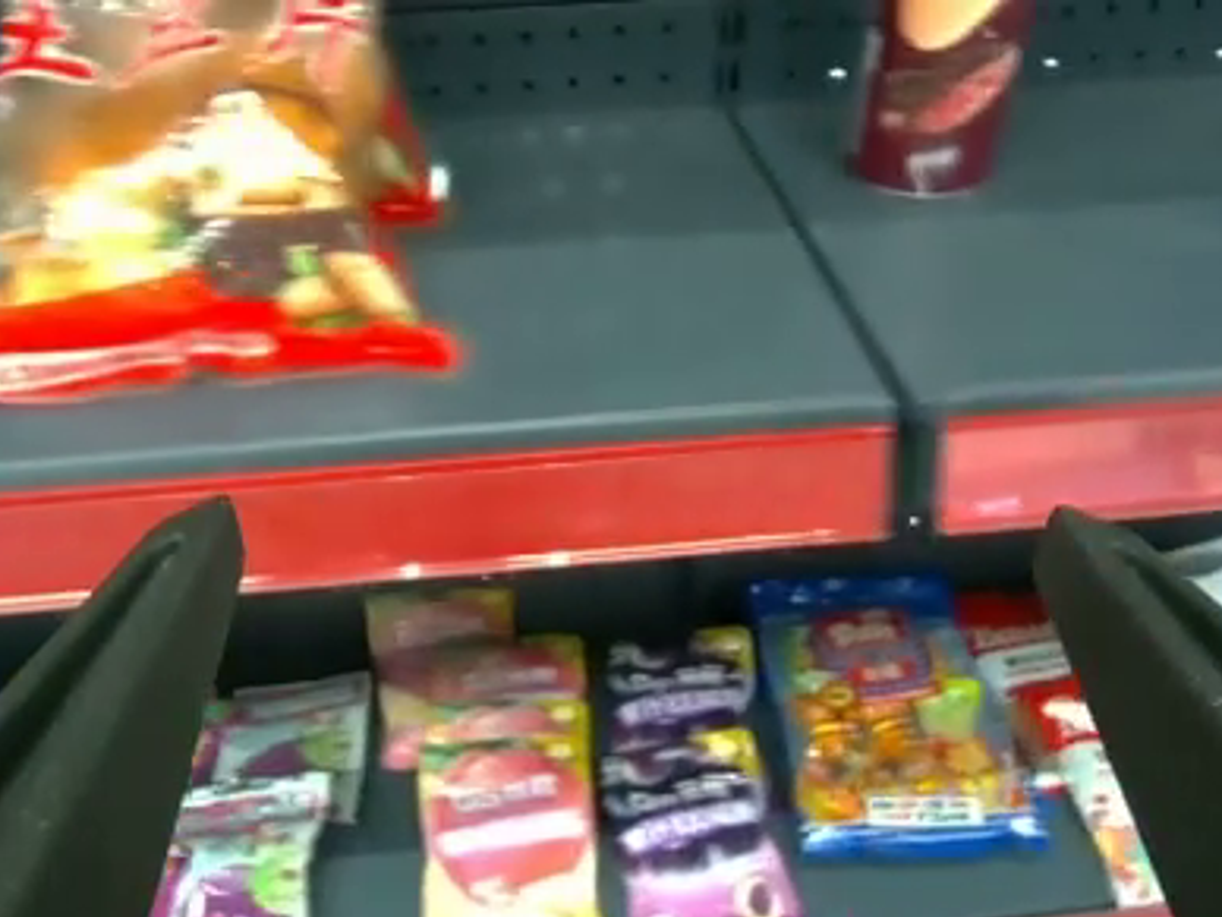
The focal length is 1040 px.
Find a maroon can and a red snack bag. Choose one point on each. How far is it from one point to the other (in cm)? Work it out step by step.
Maroon can: pixel (943, 92), depth ≈ 44.1 cm
Red snack bag: pixel (177, 206), depth ≈ 35.4 cm
Gap across the image ≈ 30.5 cm
Depth gap = 44.1 − 35.4 = 8.7 cm
Straight-line distance = √(gap across the image² + depth gap²) = √(30.5² + 8.7²) = 31.7 cm
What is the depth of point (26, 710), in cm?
9.4
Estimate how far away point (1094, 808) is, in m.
0.69
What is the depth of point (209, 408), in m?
0.36
